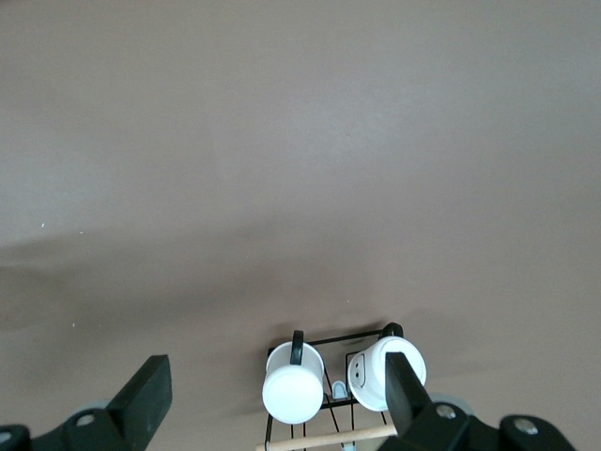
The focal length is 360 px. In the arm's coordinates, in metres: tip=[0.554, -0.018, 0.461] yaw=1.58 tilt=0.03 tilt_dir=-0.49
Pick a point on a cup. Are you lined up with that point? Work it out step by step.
Cup: at (293, 385)
Where the gripper would land: (297, 223)
Offset right in the image ≈ -0.007 m
Offset up in the image ≈ -0.216 m
Image right, in the arm's axes = (cos(yaw), sin(yaw)) = (cos(1.58), sin(1.58)) = (-0.009, 1.000)
Image up, in the arm's axes = (-sin(yaw), cos(yaw)) = (-1.000, -0.009)
Move = offset right × image right + offset up × image up = -0.007 × (-0.009, 1.000) + (-0.216) × (-1.000, -0.009) = (0.216, -0.005) m
New position = tip + move = (0.554, -0.018) + (0.216, -0.005) = (0.770, -0.023) m
Length of the move = √(0.216² + (-0.005)²) = 0.216 m
Lined up (within 0.02 m)? 0.216 ≥ 0.02, so no
